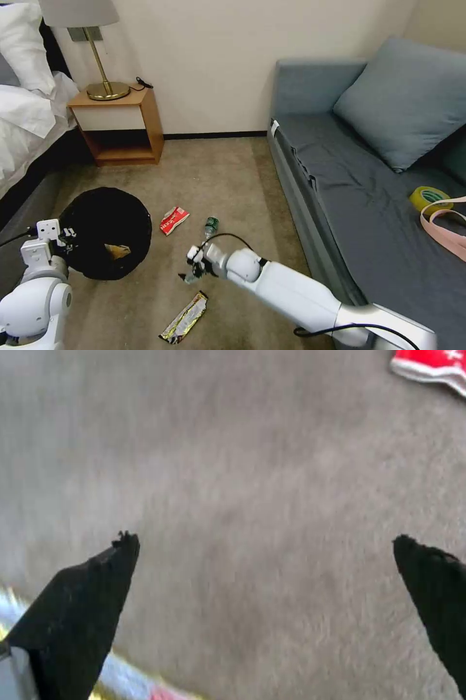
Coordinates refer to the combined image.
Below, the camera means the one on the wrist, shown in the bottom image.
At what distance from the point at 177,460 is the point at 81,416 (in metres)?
0.087

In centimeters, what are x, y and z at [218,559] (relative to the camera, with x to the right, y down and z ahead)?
(-1.1, 2.1, 24.8)

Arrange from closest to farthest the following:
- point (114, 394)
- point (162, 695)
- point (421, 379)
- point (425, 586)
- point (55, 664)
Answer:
point (55, 664), point (425, 586), point (162, 695), point (114, 394), point (421, 379)

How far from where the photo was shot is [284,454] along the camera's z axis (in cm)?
29.1

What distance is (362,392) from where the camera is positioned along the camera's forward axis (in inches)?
13.06

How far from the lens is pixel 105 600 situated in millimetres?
96

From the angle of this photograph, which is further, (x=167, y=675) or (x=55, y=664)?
(x=167, y=675)

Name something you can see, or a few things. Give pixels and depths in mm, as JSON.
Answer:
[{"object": "carpet", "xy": [264, 546], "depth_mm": 257}]

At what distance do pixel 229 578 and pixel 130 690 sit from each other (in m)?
0.092

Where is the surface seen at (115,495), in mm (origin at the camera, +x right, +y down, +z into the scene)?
(-94, -17, 254)

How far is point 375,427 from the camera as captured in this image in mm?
318

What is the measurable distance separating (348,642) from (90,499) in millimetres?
221

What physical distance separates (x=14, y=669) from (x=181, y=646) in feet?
0.539

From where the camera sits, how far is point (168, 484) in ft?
0.866

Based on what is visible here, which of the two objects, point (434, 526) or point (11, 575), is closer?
point (11, 575)

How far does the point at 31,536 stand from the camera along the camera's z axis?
0.234 meters

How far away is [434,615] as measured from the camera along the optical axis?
97 millimetres

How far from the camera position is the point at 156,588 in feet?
0.767
